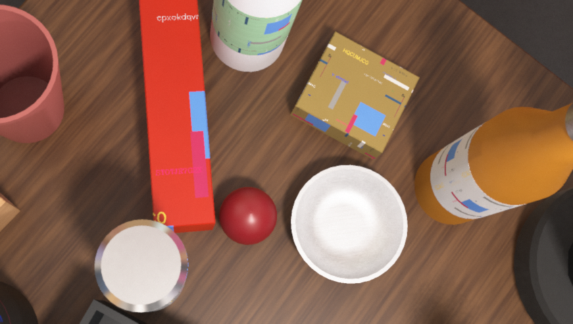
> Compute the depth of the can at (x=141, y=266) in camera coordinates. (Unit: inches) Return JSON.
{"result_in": 17.0}
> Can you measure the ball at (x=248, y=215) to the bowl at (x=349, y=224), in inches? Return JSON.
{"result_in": 3.6}
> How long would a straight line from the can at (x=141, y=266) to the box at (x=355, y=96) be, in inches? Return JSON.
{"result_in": 9.1}
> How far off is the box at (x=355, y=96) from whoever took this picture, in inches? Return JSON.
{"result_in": 22.9}
